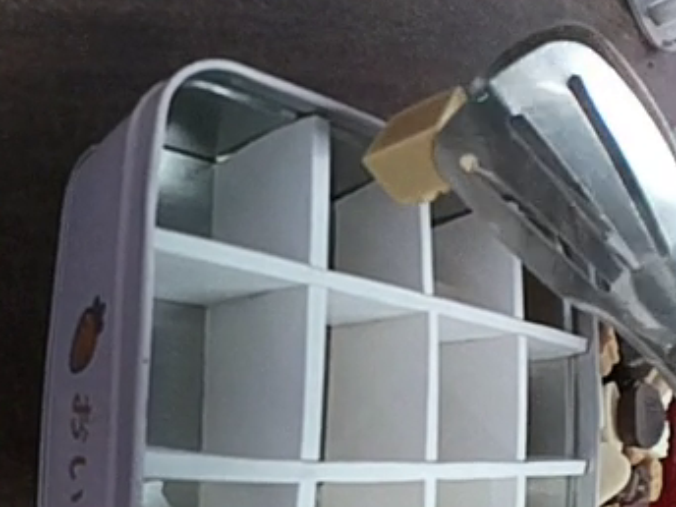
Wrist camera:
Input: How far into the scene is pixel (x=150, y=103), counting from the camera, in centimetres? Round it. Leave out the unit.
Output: 13
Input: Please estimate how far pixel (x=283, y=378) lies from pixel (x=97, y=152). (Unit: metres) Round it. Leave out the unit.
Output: 0.07
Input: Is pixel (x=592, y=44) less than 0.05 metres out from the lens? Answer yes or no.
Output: no
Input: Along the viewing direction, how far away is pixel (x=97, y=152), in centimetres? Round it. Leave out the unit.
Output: 15
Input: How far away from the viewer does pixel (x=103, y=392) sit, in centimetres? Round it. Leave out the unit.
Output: 12
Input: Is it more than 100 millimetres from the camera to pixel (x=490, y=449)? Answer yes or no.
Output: yes
